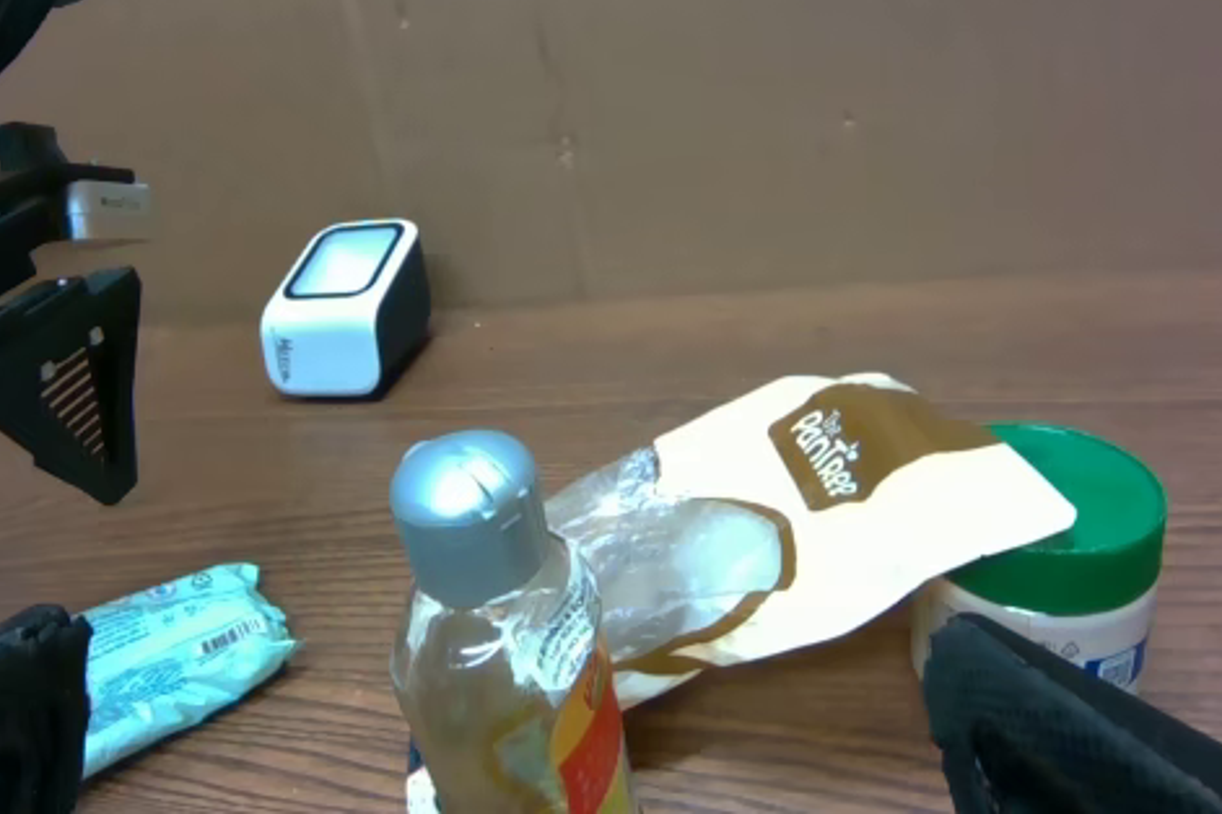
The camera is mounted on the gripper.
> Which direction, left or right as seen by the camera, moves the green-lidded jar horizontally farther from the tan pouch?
right
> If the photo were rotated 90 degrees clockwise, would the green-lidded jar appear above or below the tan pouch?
below
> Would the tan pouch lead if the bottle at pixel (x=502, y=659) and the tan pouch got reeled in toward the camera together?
no
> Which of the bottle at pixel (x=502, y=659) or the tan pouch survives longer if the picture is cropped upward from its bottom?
the tan pouch
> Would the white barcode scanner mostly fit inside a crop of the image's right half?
no
